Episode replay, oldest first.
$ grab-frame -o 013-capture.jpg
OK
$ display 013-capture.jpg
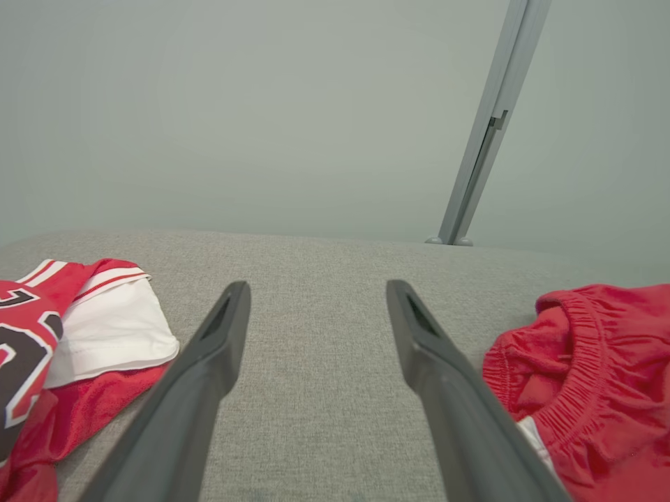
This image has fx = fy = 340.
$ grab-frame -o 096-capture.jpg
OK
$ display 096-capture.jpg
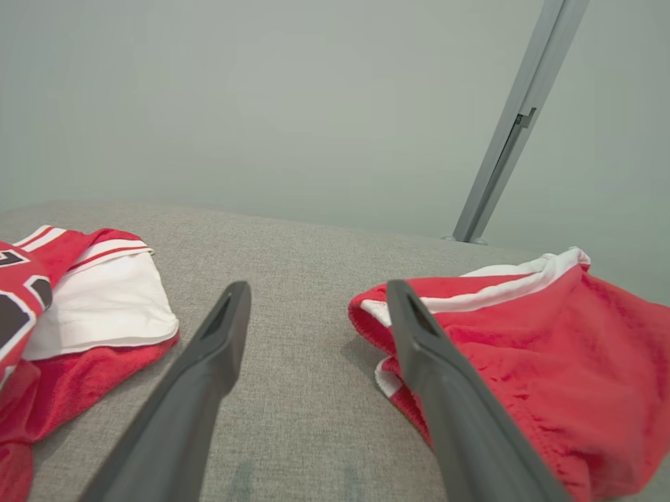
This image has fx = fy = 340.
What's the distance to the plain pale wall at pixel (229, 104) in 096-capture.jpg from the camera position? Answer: 59.2 cm
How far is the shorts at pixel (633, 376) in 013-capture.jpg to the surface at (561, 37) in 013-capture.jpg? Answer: 62.9 cm
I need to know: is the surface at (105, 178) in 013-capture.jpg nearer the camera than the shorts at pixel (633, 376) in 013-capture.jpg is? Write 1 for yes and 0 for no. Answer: 0
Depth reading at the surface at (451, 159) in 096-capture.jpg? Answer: 65.3 cm
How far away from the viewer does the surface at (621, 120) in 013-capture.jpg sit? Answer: 65.8 cm
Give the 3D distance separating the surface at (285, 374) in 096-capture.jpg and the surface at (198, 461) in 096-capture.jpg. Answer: 13.8 cm
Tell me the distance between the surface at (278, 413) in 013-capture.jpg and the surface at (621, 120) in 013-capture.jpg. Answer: 81.9 cm
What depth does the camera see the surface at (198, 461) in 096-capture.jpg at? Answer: 6.3 cm
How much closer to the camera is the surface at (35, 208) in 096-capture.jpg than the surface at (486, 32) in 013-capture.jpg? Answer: 21.5 cm
